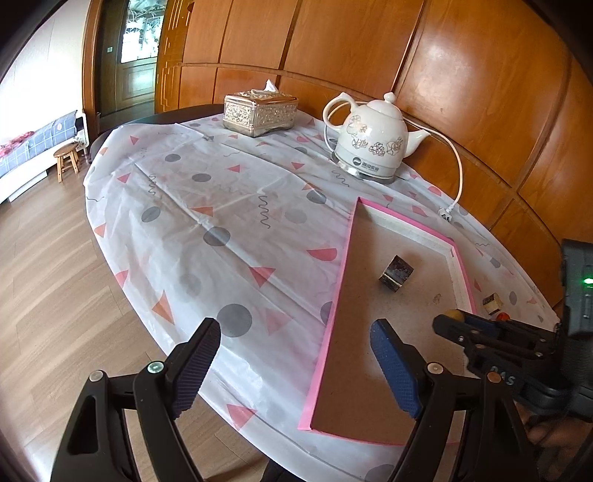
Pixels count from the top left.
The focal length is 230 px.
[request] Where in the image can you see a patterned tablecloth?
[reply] column 222, row 207
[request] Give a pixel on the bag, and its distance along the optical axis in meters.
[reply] not in the image
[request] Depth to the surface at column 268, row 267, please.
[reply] about 0.229 meters
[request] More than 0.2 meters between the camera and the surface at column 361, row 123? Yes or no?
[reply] yes
